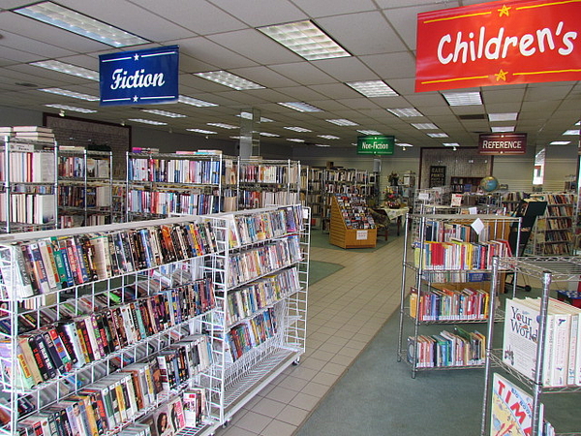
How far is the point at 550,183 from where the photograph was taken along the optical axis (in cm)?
1589

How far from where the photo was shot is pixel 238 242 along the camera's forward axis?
322cm

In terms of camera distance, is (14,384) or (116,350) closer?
(14,384)

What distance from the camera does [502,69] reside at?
2.70 metres

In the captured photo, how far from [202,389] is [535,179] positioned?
1671 centimetres

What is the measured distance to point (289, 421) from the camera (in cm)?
321

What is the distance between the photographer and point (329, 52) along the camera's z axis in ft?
16.0

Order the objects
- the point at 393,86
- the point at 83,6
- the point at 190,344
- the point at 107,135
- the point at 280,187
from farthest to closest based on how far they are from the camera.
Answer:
the point at 107,135
the point at 280,187
the point at 393,86
the point at 83,6
the point at 190,344

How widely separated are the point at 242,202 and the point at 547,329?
624cm

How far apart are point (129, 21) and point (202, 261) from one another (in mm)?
2646

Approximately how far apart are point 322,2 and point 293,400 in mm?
3357

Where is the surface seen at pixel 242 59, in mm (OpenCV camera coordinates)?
(-612, -2023, 5289)

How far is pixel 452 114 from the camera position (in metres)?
8.96

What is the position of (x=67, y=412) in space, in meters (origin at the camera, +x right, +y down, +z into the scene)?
(-1.06, 0.92, 1.97)

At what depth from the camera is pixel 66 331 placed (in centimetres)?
196

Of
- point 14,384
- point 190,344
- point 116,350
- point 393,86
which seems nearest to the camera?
point 14,384

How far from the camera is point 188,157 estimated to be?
6.57 meters

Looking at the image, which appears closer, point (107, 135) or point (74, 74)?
point (74, 74)

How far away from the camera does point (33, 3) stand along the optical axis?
147 inches

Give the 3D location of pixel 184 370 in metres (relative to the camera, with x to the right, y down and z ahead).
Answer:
(-0.70, 1.01, 2.74)

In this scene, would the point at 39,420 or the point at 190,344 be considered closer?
the point at 39,420

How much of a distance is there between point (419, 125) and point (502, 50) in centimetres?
859

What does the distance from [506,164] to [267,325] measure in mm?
16085
